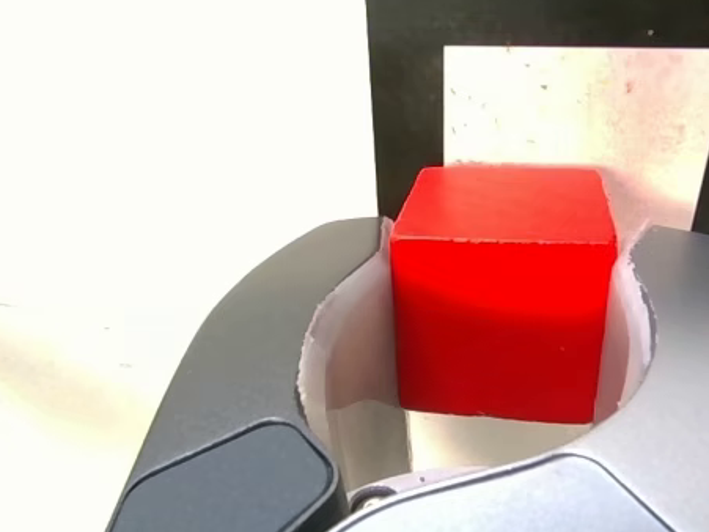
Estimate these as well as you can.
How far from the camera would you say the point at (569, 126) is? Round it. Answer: From the lens, the point at (569, 126) is about 0.14 m away.
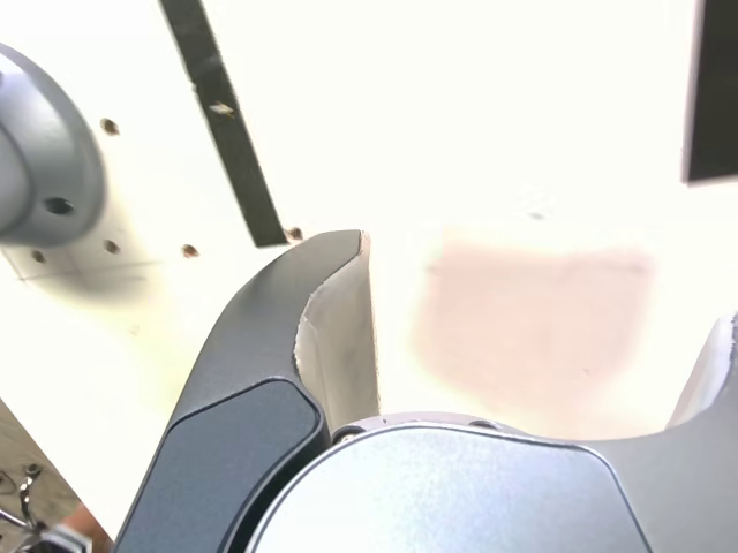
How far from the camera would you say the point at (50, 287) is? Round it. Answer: From the lens, the point at (50, 287) is about 0.28 m away.
